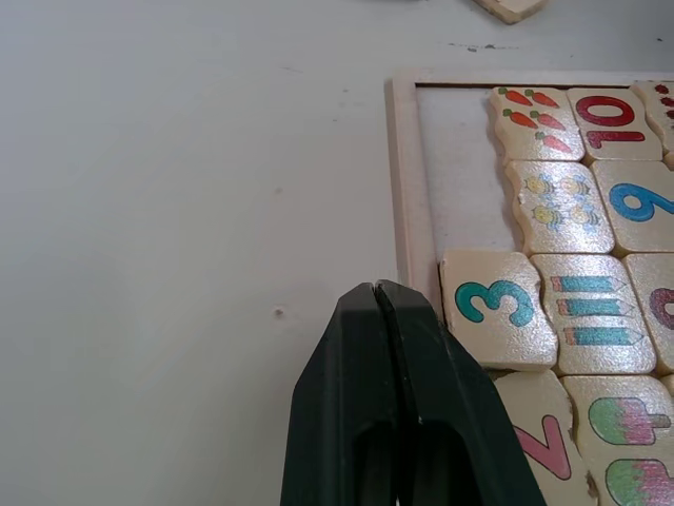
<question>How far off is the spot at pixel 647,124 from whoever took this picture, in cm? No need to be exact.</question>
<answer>15cm</answer>
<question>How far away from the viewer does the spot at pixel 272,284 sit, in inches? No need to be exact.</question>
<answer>5in</answer>
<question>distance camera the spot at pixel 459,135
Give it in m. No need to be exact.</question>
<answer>0.15m</answer>
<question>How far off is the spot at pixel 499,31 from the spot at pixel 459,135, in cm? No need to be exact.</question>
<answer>7cm</answer>
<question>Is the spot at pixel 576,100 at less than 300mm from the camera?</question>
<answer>yes</answer>
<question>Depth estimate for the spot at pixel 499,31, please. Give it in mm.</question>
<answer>184mm</answer>
